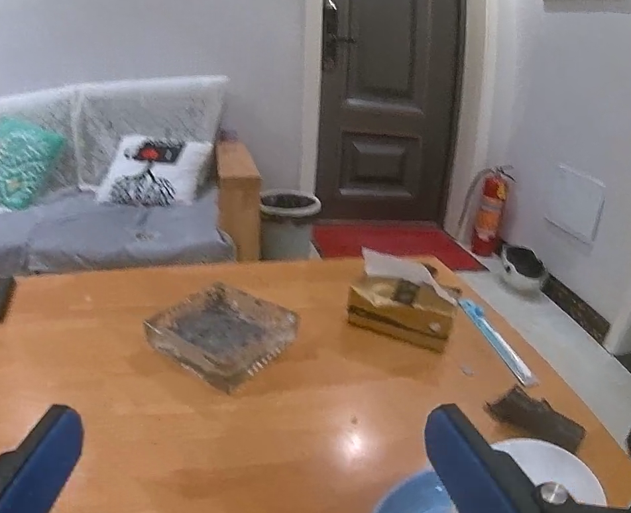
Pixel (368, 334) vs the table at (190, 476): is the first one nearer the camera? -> No
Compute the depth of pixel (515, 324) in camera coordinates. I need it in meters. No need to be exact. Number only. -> 1.56
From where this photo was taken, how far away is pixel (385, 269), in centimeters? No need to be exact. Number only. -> 60
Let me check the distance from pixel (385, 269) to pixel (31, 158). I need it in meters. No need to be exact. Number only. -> 1.51
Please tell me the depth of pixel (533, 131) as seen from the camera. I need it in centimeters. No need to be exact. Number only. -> 185
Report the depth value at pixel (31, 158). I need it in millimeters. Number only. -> 1332
